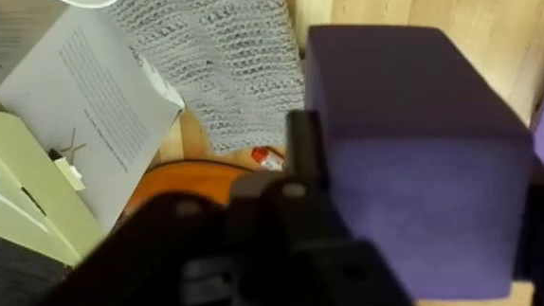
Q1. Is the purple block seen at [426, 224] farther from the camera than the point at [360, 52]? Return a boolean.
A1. False

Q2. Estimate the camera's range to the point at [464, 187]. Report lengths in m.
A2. 0.130 m.

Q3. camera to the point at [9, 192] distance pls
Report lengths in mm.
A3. 476 mm.

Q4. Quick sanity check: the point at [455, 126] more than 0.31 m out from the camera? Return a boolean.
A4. False

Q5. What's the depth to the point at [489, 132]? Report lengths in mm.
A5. 129 mm.

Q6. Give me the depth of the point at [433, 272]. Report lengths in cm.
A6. 13.7 cm.

